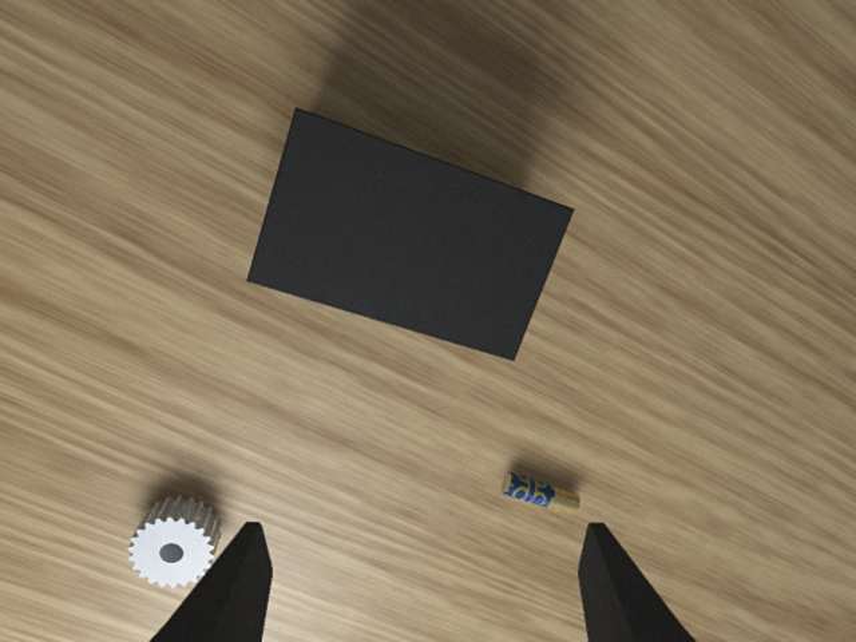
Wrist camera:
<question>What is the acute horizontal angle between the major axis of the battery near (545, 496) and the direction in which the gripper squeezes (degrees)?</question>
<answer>23 deg.</answer>
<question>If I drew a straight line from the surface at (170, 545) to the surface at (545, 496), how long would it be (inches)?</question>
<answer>9.1 inches.</answer>
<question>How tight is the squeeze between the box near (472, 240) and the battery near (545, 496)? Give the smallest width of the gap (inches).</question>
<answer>4.1 inches.</answer>
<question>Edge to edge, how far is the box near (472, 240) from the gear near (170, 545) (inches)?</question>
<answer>6.2 inches.</answer>
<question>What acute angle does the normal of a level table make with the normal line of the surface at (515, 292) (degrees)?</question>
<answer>0 deg.</answer>
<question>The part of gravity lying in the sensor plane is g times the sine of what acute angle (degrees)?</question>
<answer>18 deg.</answer>
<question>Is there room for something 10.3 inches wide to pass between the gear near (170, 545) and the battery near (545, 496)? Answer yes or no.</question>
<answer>No.</answer>
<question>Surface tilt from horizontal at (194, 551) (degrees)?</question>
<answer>0 deg.</answer>
